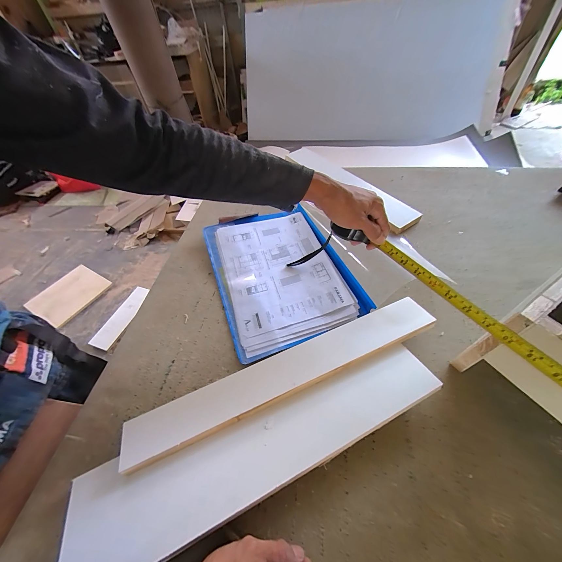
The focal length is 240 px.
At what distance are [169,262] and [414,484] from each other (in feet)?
1.91

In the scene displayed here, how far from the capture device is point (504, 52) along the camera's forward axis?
1637 millimetres

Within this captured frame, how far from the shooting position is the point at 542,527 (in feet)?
0.89

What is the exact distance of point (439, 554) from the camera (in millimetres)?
267

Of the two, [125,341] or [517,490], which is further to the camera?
[125,341]

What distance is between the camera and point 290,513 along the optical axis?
0.30 meters

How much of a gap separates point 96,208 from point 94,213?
6.7 cm

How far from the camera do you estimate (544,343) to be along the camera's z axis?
0.827 ft

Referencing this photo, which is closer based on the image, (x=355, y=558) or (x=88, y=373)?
(x=355, y=558)

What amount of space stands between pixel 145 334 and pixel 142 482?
0.23m

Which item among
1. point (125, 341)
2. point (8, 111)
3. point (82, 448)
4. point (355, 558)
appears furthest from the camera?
point (125, 341)

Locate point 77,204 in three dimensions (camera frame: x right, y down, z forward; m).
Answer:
(-1.837, -0.688, 2.192)

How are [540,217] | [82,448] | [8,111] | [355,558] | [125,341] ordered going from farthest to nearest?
[540,217], [125,341], [82,448], [355,558], [8,111]

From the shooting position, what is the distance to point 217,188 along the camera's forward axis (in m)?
0.35

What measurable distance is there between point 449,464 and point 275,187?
433 millimetres

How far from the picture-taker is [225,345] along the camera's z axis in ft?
1.43

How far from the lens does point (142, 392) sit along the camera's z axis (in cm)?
39.3

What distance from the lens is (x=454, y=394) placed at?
0.36 metres

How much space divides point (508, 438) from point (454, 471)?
92 mm

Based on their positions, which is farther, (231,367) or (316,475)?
(231,367)

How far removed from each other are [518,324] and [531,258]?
1.122ft

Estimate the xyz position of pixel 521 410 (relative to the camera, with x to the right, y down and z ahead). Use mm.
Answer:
(337, 182, 341)

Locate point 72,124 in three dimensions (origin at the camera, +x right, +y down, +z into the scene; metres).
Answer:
(-0.205, -0.153, 0.238)
